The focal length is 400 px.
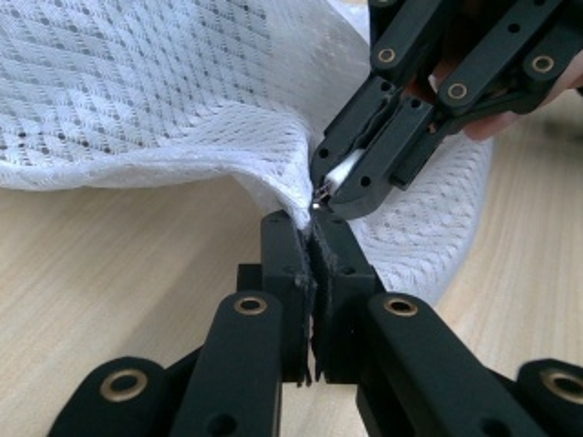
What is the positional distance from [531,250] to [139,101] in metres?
0.206

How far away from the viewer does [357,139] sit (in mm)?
121

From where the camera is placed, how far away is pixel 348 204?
0.369ft

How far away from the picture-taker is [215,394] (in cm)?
5.1

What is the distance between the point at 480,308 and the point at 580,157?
0.161 m

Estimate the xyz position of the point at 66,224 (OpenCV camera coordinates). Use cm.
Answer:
(-8.8, 0.2, 14.7)

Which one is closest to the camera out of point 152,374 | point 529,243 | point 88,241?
point 152,374

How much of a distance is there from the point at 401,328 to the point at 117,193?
0.445 feet

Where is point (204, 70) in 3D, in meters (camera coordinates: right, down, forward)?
(-0.042, -0.073, 0.190)

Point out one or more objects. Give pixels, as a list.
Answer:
- mesh (106, 93)

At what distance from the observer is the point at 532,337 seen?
17.6cm

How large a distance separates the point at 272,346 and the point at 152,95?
0.157 meters

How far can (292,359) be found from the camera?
0.077 m

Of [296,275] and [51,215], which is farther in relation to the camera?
[51,215]

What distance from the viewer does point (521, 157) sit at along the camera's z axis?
252 millimetres

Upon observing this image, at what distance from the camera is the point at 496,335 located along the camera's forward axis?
0.563 feet

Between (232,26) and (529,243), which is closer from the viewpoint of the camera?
(232,26)

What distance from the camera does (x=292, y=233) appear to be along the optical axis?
9.3 cm
